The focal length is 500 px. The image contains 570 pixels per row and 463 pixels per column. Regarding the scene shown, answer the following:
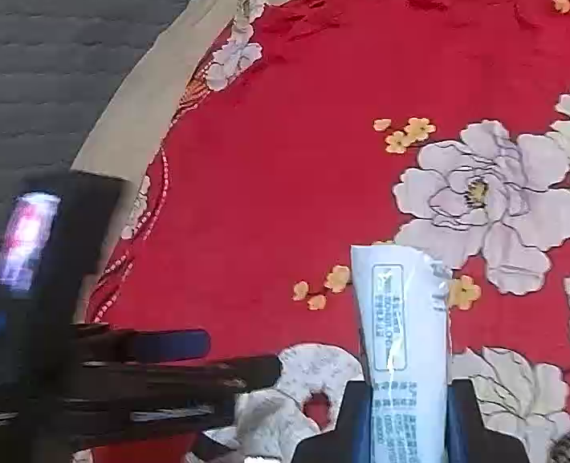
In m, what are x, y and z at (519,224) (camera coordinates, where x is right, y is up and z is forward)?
(0.183, 0.007, 0.356)

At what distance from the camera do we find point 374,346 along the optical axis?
0.114 metres

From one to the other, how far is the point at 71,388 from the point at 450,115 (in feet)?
1.305

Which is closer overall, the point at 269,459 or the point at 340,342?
the point at 269,459

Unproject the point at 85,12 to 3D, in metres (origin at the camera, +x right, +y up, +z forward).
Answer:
(-0.354, 0.362, 0.725)

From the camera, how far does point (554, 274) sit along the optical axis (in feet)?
1.051

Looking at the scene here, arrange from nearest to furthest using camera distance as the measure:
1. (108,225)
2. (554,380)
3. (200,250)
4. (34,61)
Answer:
(108,225) < (554,380) < (200,250) < (34,61)

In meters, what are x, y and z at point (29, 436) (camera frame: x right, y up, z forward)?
(-0.100, -0.070, 0.154)

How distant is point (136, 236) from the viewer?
0.553 metres

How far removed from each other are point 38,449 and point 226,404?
0.275 ft

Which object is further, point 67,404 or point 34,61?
point 34,61

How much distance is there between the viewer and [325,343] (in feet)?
1.238

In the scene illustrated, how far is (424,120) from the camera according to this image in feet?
1.474

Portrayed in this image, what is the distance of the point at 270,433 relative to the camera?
0.322 m

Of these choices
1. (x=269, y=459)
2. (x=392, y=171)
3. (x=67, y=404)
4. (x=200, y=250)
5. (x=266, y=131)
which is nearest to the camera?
(x=67, y=404)

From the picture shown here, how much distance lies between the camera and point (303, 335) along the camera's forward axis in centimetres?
39.0

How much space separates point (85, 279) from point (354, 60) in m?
0.441

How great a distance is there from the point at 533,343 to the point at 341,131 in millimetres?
282

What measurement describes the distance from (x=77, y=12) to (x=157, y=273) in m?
0.507

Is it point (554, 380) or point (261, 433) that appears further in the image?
point (261, 433)

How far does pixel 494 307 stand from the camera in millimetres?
329

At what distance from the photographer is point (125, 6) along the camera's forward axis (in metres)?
0.786

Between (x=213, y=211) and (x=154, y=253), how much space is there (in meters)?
0.081
